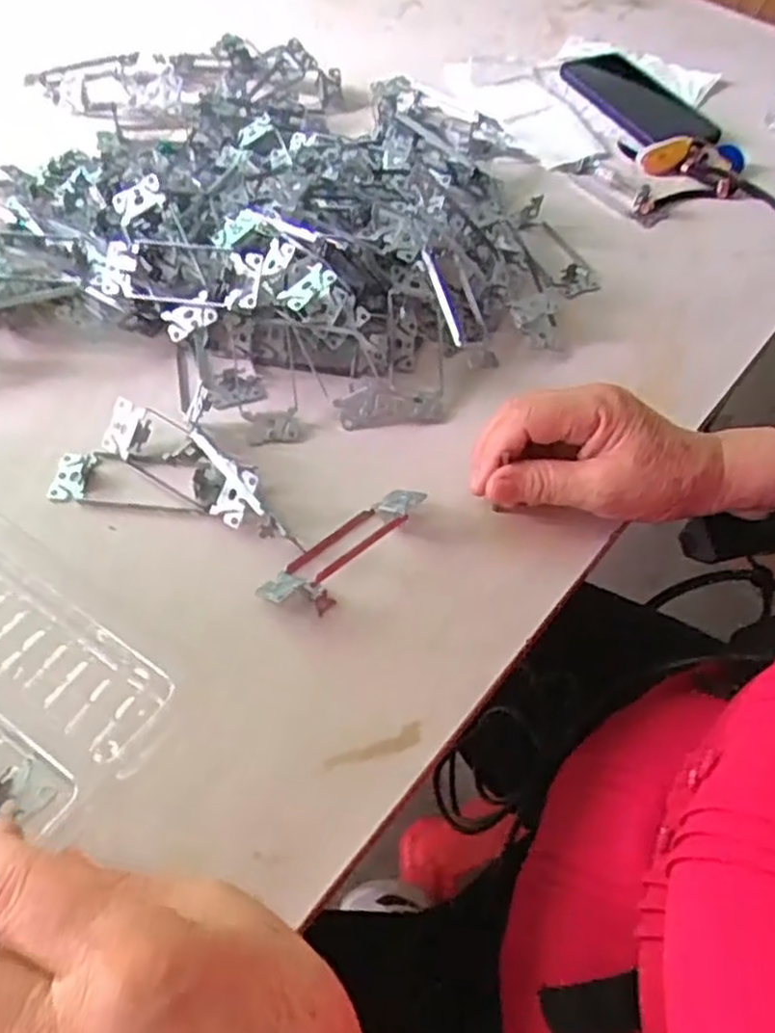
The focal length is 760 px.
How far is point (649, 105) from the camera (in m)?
0.732
